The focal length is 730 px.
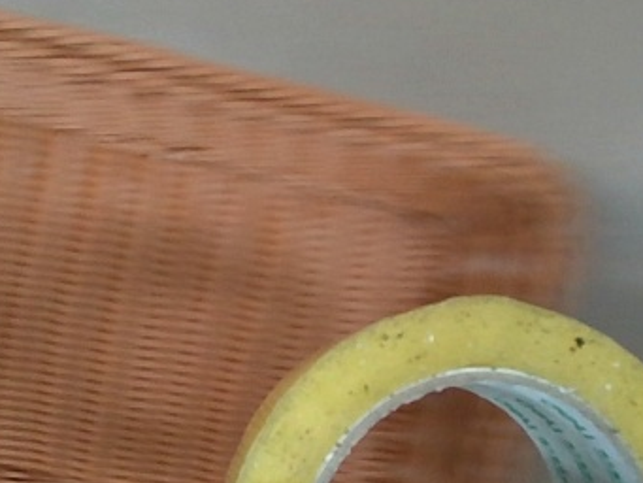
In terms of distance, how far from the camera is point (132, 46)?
0.893 feet

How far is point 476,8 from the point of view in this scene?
325 mm

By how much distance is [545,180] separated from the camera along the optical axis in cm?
26.6

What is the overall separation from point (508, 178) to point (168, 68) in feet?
0.426

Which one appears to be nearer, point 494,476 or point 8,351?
point 494,476

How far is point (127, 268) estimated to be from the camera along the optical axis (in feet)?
1.116

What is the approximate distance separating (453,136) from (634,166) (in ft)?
0.356

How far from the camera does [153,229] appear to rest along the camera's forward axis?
33.7 centimetres

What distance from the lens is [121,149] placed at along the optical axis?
333mm

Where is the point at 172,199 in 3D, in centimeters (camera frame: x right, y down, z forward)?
(-6.8, -1.9, 33.6)

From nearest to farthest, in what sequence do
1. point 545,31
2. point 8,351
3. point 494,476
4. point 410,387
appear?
point 410,387 → point 494,476 → point 545,31 → point 8,351

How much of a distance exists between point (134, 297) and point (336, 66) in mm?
140

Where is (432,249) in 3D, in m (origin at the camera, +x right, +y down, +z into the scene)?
(0.050, 0.004, 0.331)

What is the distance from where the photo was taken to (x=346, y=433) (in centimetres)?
15.2

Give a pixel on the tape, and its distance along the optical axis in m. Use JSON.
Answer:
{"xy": [494, 338], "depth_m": 0.158}

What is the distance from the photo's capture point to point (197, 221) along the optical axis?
336 millimetres

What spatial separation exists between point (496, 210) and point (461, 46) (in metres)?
0.086

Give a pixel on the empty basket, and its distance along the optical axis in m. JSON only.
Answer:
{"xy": [78, 327], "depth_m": 0.344}

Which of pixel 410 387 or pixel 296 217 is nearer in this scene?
pixel 410 387
